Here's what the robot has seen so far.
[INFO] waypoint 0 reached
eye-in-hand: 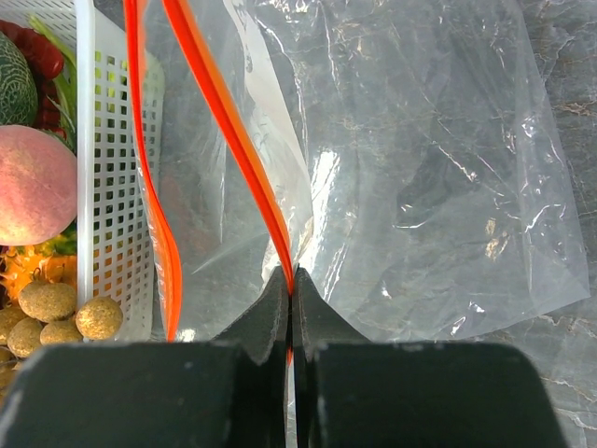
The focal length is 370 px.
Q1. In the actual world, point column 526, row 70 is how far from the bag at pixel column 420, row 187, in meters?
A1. about 0.091 m

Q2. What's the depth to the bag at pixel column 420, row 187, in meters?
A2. about 0.249 m

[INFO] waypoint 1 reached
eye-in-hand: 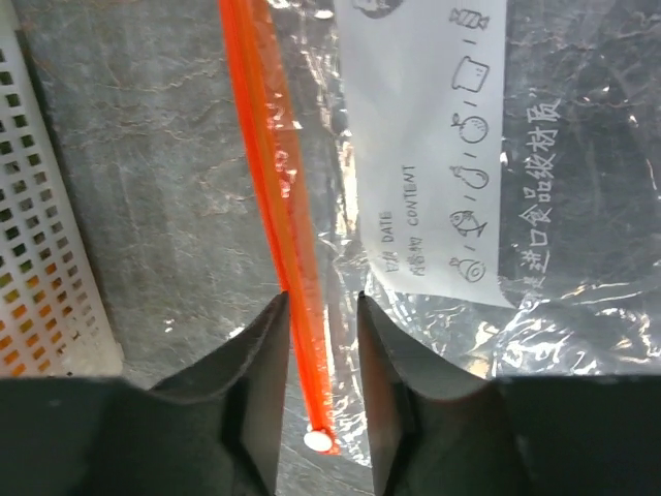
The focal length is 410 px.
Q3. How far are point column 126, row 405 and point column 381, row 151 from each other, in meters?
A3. about 0.135 m

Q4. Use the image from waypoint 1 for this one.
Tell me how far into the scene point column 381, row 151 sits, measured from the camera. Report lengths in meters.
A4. about 0.154 m

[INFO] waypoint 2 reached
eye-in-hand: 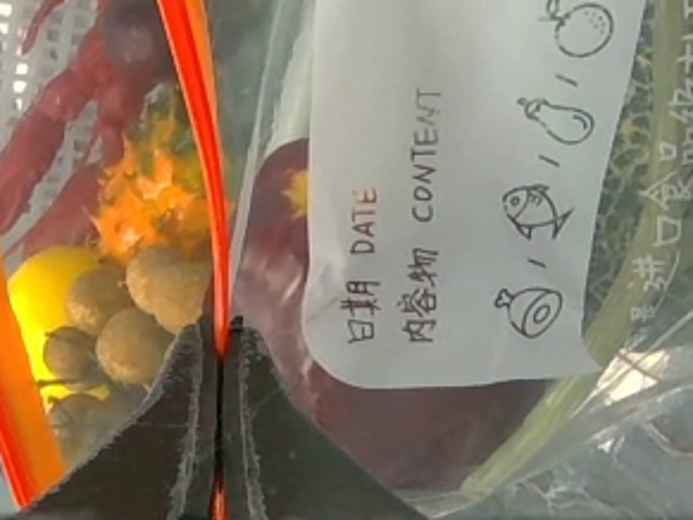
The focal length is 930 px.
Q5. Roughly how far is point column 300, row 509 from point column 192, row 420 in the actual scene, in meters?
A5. about 0.026 m

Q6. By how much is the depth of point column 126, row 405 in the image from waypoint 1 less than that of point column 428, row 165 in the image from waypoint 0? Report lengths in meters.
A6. 0.212 m

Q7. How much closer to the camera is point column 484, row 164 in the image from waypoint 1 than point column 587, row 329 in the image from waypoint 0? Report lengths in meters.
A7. 0.080 m

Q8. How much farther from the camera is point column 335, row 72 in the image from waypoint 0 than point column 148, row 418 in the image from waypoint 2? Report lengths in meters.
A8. 0.160 m

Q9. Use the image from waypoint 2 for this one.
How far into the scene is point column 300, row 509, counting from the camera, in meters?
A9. about 0.080 m

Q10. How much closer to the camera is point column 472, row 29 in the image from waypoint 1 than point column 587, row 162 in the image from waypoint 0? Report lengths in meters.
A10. 0.084 m

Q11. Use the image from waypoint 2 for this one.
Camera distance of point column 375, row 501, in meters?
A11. about 0.082 m

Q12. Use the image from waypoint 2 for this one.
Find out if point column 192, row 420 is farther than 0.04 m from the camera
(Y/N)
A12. Y

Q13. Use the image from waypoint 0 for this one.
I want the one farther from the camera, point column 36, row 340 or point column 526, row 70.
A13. point column 36, row 340

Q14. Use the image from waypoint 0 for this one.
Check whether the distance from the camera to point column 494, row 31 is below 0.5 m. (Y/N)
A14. Y

